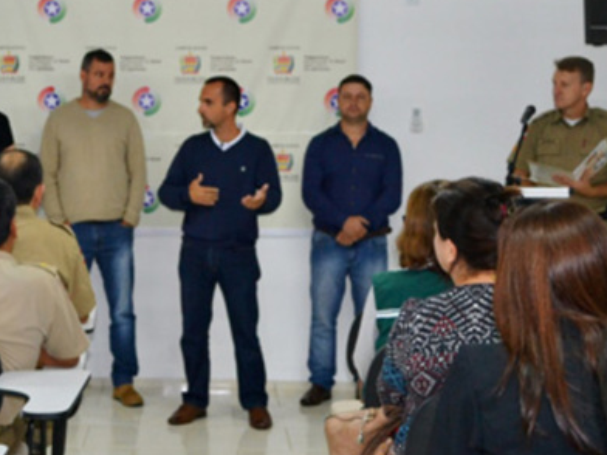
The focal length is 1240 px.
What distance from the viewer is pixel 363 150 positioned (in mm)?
6602

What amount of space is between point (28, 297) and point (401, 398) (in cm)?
112

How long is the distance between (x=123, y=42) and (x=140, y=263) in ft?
4.14

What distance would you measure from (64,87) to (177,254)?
115 cm

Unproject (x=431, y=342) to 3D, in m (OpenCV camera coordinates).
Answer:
(0.26, 0.24, 2.61)

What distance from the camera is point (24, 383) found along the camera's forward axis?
10.8ft

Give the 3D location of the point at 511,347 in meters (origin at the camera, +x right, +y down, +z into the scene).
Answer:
(0.36, 0.21, 2.25)

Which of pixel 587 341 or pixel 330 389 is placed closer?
pixel 587 341

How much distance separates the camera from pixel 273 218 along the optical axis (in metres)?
7.04

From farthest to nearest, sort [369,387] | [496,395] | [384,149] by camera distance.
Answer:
[384,149] > [369,387] > [496,395]

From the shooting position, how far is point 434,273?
385 centimetres

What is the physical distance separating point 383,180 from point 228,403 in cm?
143

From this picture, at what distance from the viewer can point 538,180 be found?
6520 millimetres

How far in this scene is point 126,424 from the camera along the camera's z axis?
19.7 ft

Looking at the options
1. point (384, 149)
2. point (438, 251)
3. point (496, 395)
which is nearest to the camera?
point (496, 395)

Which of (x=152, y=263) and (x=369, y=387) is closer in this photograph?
(x=369, y=387)

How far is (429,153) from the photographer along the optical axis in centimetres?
714

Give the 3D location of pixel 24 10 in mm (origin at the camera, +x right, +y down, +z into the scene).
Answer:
(-1570, -1230, 6817)

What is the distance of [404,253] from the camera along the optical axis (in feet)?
13.2

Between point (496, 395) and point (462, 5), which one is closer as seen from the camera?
point (496, 395)

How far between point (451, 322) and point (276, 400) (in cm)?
421

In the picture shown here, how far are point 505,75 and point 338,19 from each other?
99cm

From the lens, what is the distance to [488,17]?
7148 millimetres
